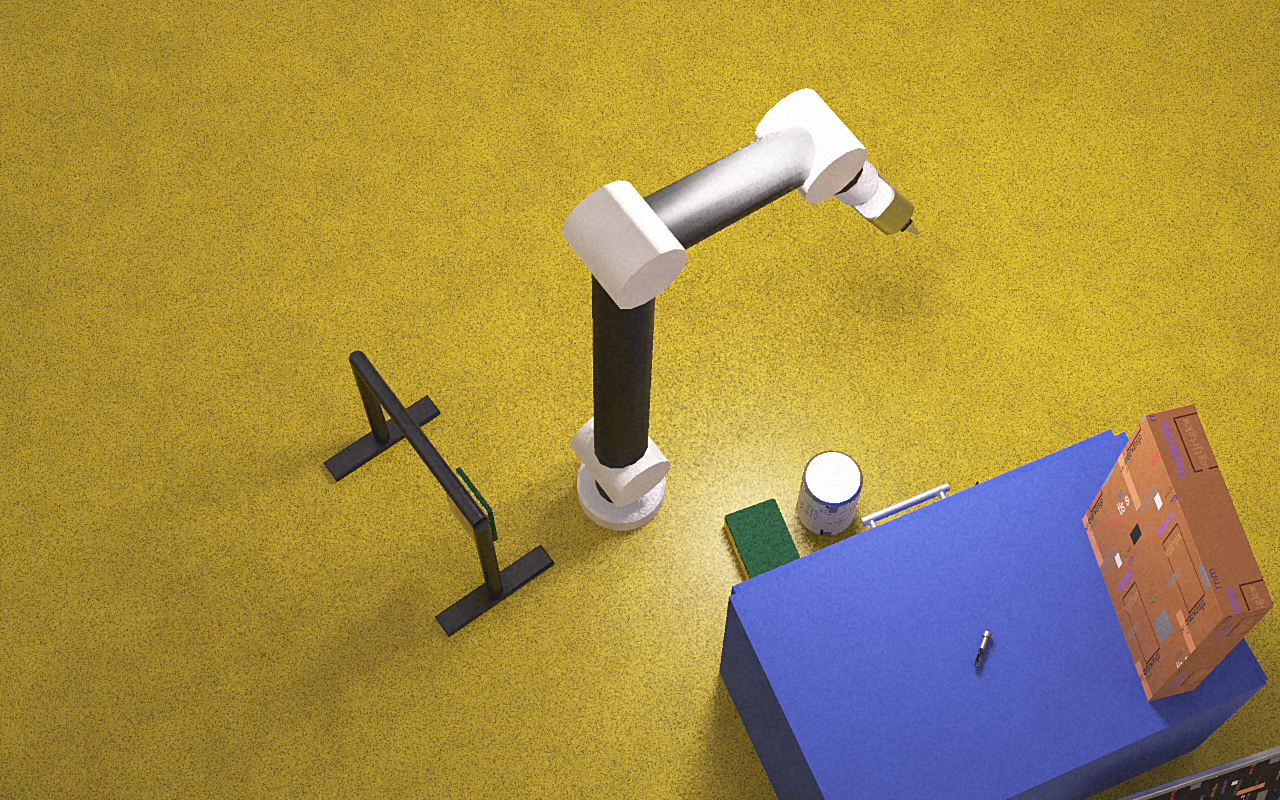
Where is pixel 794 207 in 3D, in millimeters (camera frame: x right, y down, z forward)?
(210, -262, 2650)

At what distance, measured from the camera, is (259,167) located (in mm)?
2677

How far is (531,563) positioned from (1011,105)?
94.1 cm

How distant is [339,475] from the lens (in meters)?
2.480

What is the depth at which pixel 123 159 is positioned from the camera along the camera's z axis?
2.682 metres

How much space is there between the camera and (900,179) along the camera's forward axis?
2.668 metres

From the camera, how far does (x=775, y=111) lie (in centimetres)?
210.0

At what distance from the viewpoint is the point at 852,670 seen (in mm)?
2082

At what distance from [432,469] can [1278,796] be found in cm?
103.5

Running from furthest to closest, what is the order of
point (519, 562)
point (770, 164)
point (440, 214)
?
point (440, 214), point (519, 562), point (770, 164)

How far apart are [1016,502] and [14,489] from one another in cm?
125.8

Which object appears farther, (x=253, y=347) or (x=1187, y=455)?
(x=253, y=347)

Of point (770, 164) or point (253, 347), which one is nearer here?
point (770, 164)

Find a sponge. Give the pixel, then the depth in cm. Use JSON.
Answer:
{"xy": [760, 538], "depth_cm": 242.3}

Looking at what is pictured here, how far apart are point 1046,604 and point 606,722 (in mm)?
568

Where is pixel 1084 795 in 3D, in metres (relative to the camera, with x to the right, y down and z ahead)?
(0.522, 0.464, 2.287)

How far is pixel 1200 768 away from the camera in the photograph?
2.337 m

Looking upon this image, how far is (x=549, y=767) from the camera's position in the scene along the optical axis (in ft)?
7.674

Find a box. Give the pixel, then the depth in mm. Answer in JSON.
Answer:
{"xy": [1174, 554], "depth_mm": 1889}
